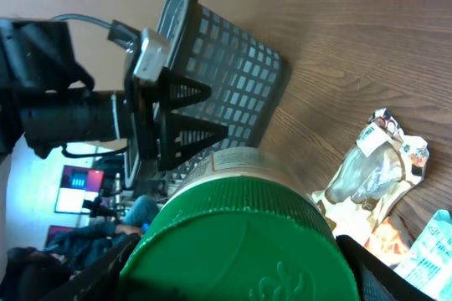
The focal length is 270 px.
### If the end effector travels 8 centimetres straight along where it's pointed, does it stop short of the pale green packet at x=450, y=267? Write 1 for yes and 0 for no.
1

### Operator question: is the pale green packet at x=450, y=267 to the gripper's left in this view? Write 1 for yes and 0 for no.
0

### In the picture from the camera on the wrist, what's the up/down difference between the pale green packet at x=450, y=267 and the gripper's direction line? Roughly is fine. Answer in a sentence.
In the tool frame, the up-or-down offset from the tool line to the pale green packet at x=450, y=267 is 16 centimetres down.

